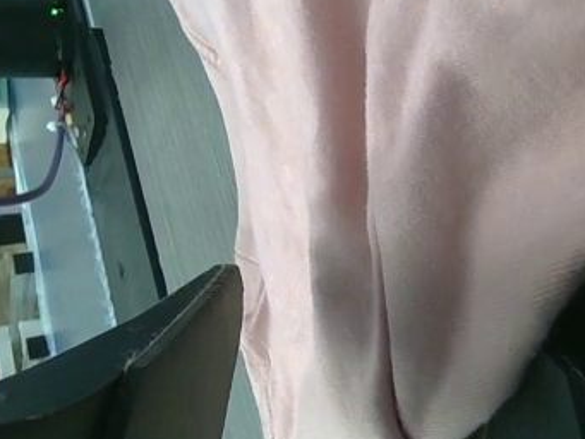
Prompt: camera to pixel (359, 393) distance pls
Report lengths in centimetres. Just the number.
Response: 14.2

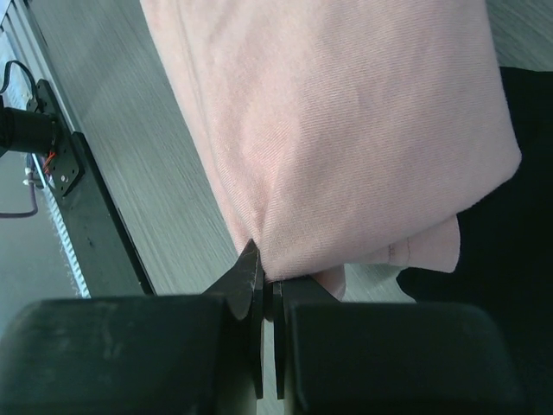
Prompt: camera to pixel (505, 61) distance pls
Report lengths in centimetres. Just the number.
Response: 22.2

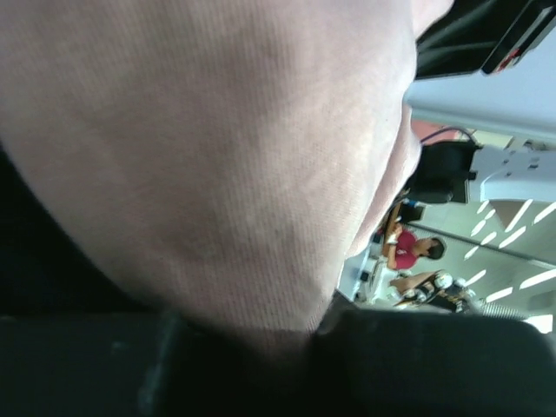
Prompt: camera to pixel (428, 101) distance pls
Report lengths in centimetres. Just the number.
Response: 78.0

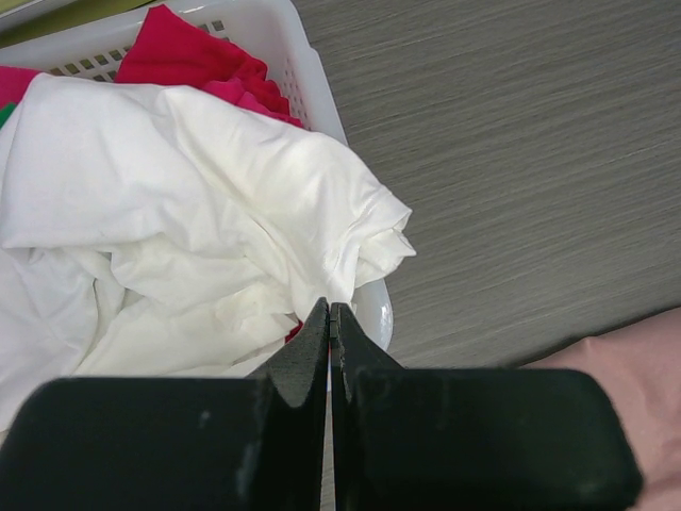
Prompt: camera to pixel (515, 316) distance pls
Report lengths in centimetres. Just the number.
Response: 33.8

